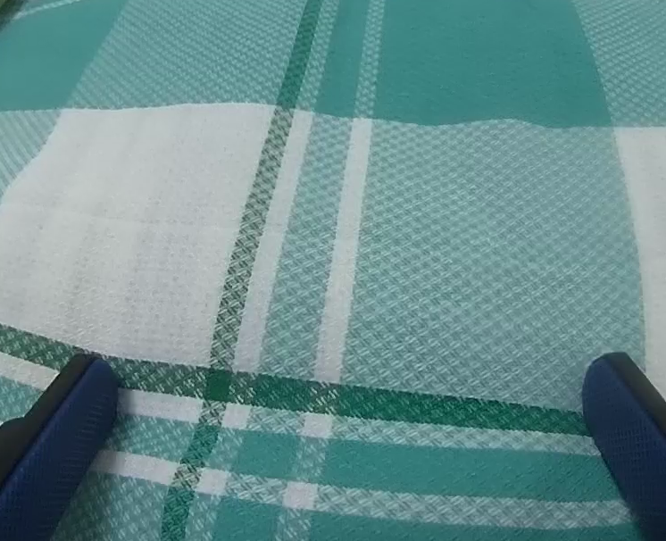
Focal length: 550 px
i need the depth for the spot at column 100, row 525
I need it in inches. -> 3
i need the depth for the spot at column 363, row 372
I need it in inches. -> 4
i need the depth for the spot at column 513, row 273
I need it in inches. -> 4
i need the depth for the spot at column 603, row 249
I need it in inches. -> 4
i need the depth for the spot at column 73, row 210
I need it in inches. -> 5
i need the depth for the spot at column 545, row 14
I need it in inches. -> 6
distance from camera to the spot at column 421, row 256? I need it in inches. -> 4
